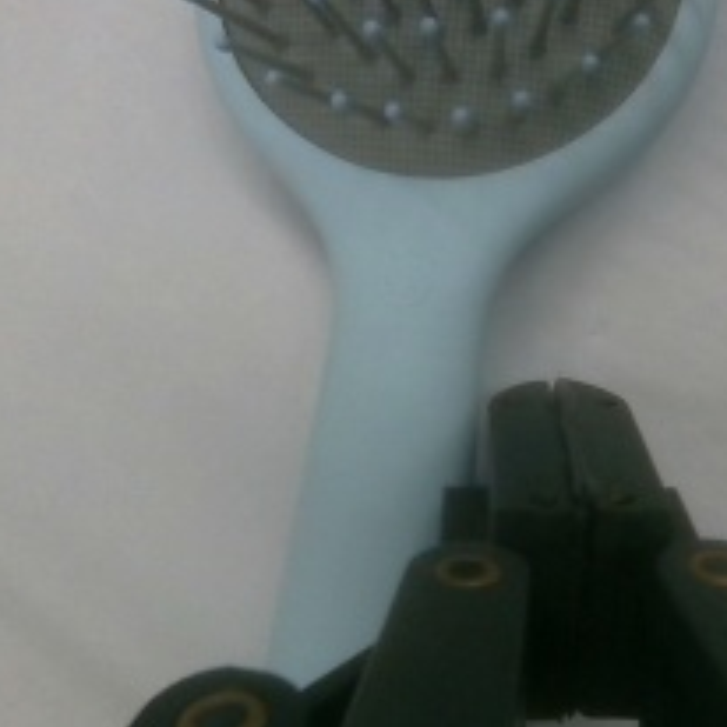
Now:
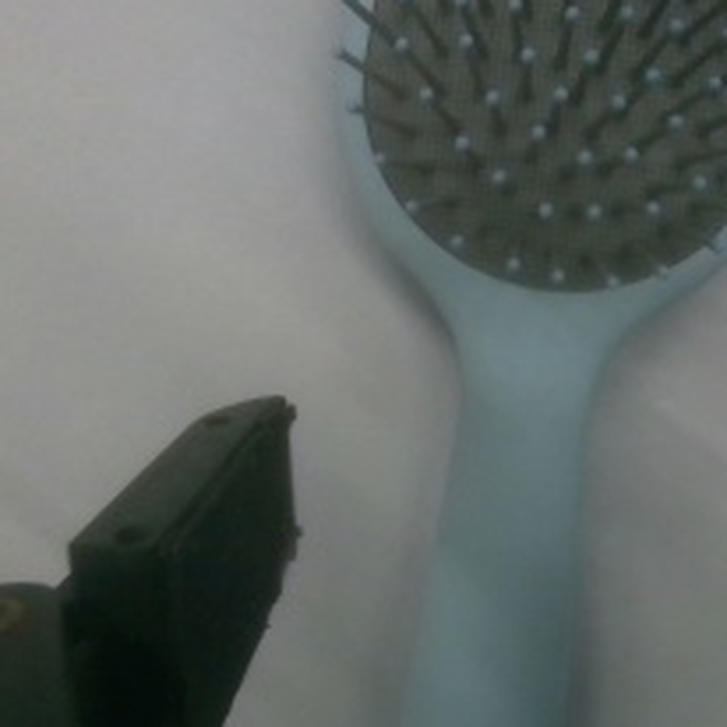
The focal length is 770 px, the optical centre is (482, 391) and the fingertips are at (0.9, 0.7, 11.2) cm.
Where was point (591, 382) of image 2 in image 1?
[479, 287]
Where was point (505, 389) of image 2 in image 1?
[372, 296]
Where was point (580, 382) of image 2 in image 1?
[466, 284]
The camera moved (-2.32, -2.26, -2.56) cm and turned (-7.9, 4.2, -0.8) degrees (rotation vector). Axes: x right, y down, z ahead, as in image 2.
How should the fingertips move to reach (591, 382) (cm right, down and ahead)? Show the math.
Same point in image 1: (479, 287)
Lens distortion: small
Without the rotation = (479, 287) rotated by (7.9, -4.2, 0.8) degrees = (424, 175)
Shift in y = 175 - 382 = -207 px
Pixels from centre = 175 - 391 = -216 px
Depth = (focal length · move down - pixels from centre · move ahead) / shift = (770 · (-2.26) - (-216) · (-2.56)) / (-207) = (-1740.2 - 552.96) / (-207) = -2293.16 / (-207) = 11.1 cm
Right of the camera = (x - centre x) · depth / focal length = (591 - 482) · 11.1 / 770 = 1.6 cm
Down from the camera = (y - centre y) · depth / focal length = (382 - 391) · 11.1 / 770 = -0.1 cm
Offset = (right, down, depth) - fingertips = (1.6, -0.1, 11.1) - (0.9, 0.7, 11.2) = (0.7, -0.8, -0.1) cm
Would the fingertips close on that exact spot? yes
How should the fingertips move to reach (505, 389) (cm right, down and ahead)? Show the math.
Same point in image 1: (372, 296)
Lens distortion: small
Without the rotation = (372, 296) rotated by (7.9, -4.2, 0.8) degrees = (312, 182)
Shift in y = 182 - 389 = -207 px
Pixels from centre = 182 - 391 = -209 px
Depth = (focal length · move down - pixels from centre · move ahead) / shift = (770 · (-2.26) - (-209) · (-2.56)) / (-207) = (-1740.2 - 535.04) / (-207) = -2275.24 / (-207) = 11.0 cm
Right of the camera = (x - centre x) · depth / focal length = (505 - 482) · 11.0 / 770 = 0.3 cm
Down from the camera = (y - centre y) · depth / focal length = (389 - 391) · 11.0 / 770 = 0.0 cm
Offset = (right, down, depth) - fingertips = (0.3, 0.0, 11.0) - (0.9, 0.7, 11.2) = (-0.6, -0.7, -0.2) cm
Would the fingertips close on that exact spot? yes
